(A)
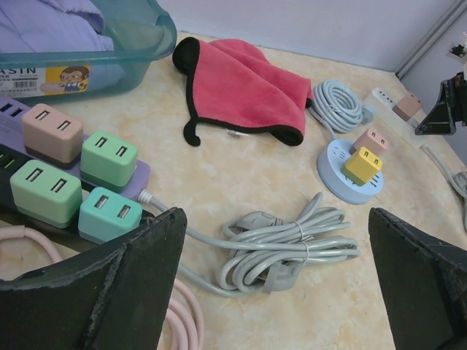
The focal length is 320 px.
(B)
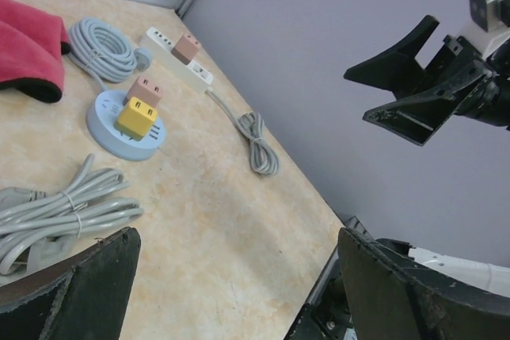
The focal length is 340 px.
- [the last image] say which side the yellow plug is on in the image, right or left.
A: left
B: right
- A
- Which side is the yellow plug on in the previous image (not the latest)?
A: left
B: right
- B
